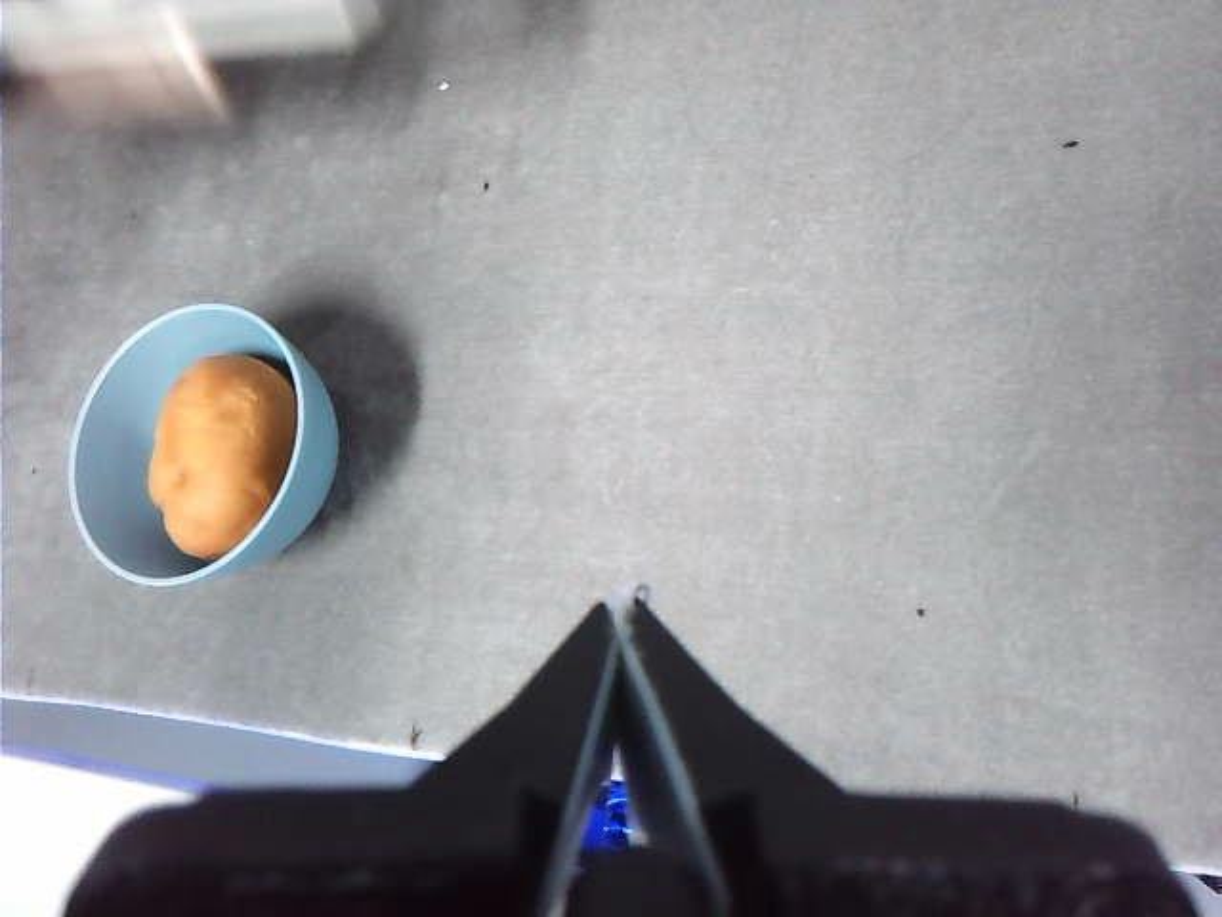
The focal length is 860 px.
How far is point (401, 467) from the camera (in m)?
0.393
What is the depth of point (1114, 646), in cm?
29.2
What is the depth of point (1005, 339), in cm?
32.3
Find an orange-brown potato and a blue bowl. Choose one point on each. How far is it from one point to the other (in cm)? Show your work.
Orange-brown potato: pixel (226, 425), depth: about 35.9 cm
Blue bowl: pixel (117, 514), depth: about 38.5 cm
Gap in the image plane: about 7.2 cm
Depth gap = 38.5 - 35.9 = 2.6 cm
Total distance = sqrt(gap in the image plane^2 + depth gap^2) = sqrt(7.2^2 + 2.6^2) = 7.7 cm
